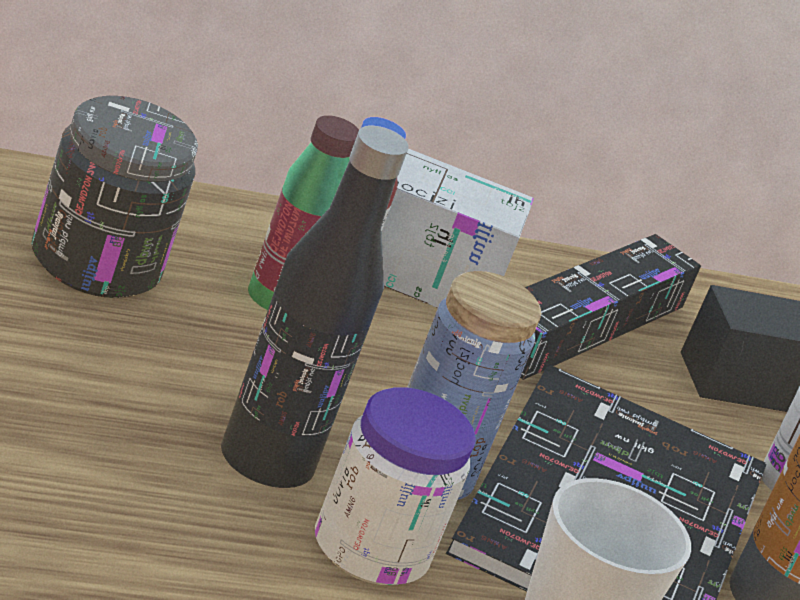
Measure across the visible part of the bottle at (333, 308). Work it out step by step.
Actual size ≈ 5.9 cm
Edges: (275, 288), (370, 322)
Size in pixels = √((370 − 275)² + (322 − 288)²) = 101 px
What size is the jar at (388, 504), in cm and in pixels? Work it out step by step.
Actual size ≈ 11.5 cm
Edges: (359, 578), (432, 394)
Size in pixels = √((432 − 359)² + (578 − 394)²) = 198 px
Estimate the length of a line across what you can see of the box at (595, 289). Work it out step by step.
Actual size ≈ 5.6 cm
Edges: (584, 263), (617, 336)
Size in pixels = √((617 − 584)² + (336 − 263)²) = 80 px
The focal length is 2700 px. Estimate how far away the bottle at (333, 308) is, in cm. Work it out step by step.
Depth = focal length × actual size ÷ size in pixels = 2700 × 5.9 ÷ 101 = 157.7 cm
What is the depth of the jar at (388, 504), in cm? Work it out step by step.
Depth = focal length × actual size ÷ size in pixels = 2700 × 11.5 ÷ 198 = 156.8 cm
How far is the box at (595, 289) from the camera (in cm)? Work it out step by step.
Depth = focal length × actual size ÷ size in pixels = 2700 × 5.6 ÷ 80 = 189.0 cm
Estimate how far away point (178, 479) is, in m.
1.599
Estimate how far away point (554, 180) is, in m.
2.310
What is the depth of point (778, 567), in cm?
164.6
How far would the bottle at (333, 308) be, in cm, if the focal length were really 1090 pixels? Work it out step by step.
Depth = focal length × actual size ÷ size in pixels = 1090 × 5.9 ÷ 101 = 63.7 cm
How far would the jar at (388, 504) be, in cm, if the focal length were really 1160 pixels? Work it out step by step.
Depth = focal length × actual size ÷ size in pixels = 1160 × 11.5 ÷ 198 = 67.4 cm
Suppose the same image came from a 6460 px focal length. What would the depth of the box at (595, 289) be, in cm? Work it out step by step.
Depth = focal length × actual size ÷ size in pixels = 6460 × 5.6 ÷ 80 = 452.2 cm
